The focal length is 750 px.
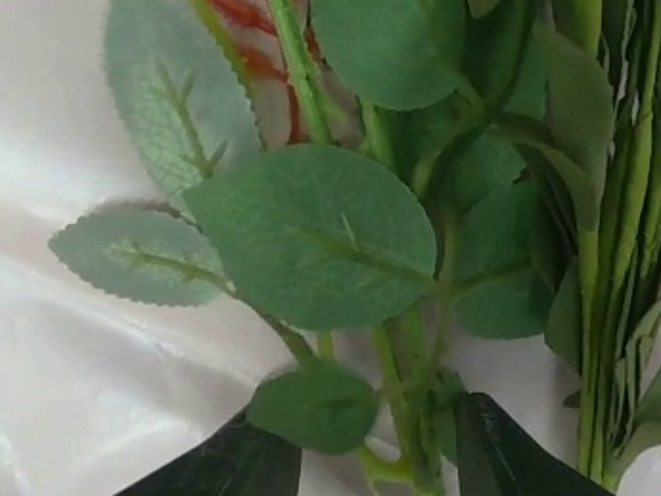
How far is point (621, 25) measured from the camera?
0.373ft

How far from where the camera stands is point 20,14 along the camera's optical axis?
0.141 meters

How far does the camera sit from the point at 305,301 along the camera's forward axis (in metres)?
0.126

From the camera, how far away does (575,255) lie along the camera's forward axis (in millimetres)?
128

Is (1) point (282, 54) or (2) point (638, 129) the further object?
(1) point (282, 54)

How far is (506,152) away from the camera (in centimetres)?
12.9

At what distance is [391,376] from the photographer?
0.137 m

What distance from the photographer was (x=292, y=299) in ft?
0.412

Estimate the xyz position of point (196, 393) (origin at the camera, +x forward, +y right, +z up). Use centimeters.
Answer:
(15.3, -2.7, -3.0)

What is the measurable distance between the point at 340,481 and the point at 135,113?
8.4 cm

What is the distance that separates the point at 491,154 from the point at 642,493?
3.35 inches

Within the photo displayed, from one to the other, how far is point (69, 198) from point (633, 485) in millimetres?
130

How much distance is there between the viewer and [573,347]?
134 mm

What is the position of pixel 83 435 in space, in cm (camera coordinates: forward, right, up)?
(15.5, -5.0, -3.9)

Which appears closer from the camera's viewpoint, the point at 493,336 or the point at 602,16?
the point at 602,16

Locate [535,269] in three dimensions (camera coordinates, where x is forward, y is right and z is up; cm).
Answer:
(13.4, 3.7, -0.4)

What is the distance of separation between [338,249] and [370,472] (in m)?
0.049

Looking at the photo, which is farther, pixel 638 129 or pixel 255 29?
pixel 255 29

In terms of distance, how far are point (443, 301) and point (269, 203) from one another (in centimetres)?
3.6

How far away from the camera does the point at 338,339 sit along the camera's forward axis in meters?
0.144
